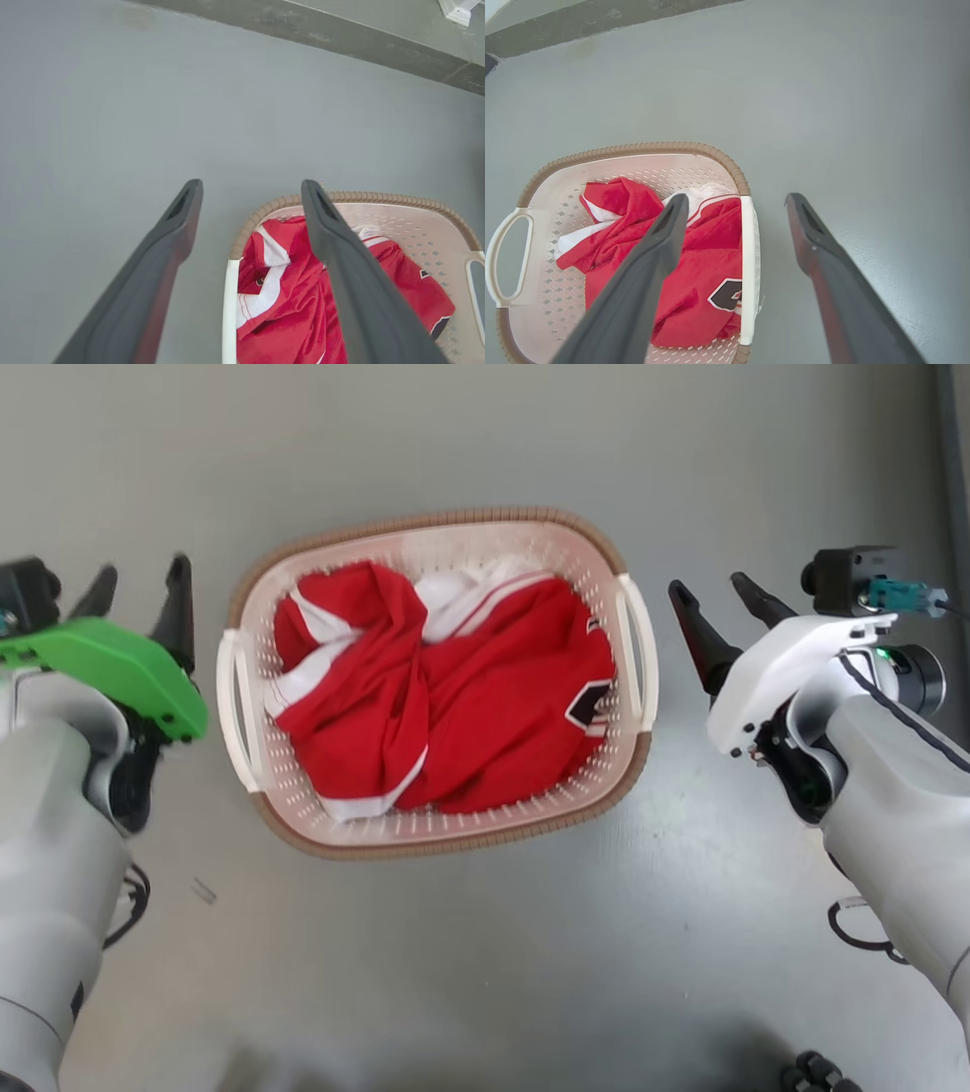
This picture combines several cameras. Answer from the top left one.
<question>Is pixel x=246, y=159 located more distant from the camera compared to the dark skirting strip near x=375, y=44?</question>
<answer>No</answer>
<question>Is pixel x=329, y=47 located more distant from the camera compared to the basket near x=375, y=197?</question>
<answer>Yes</answer>
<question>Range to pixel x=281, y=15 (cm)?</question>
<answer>45.6 centimeters</answer>
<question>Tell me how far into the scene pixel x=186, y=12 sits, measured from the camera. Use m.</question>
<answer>0.455 meters</answer>
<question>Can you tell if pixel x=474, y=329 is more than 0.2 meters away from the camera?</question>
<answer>Yes</answer>
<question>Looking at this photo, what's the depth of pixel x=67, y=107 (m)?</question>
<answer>0.354 meters</answer>
